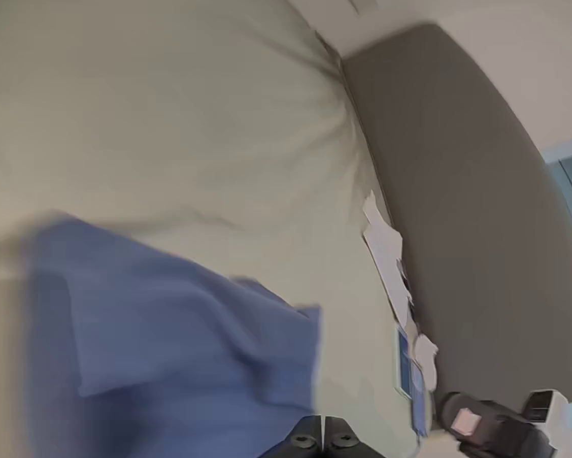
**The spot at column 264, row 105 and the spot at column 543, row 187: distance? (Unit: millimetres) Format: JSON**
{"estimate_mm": 699}

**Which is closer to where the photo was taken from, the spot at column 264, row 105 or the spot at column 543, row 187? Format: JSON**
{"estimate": "spot at column 264, row 105"}

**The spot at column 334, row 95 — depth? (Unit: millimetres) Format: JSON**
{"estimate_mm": 913}

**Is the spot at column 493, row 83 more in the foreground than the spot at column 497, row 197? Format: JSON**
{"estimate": false}

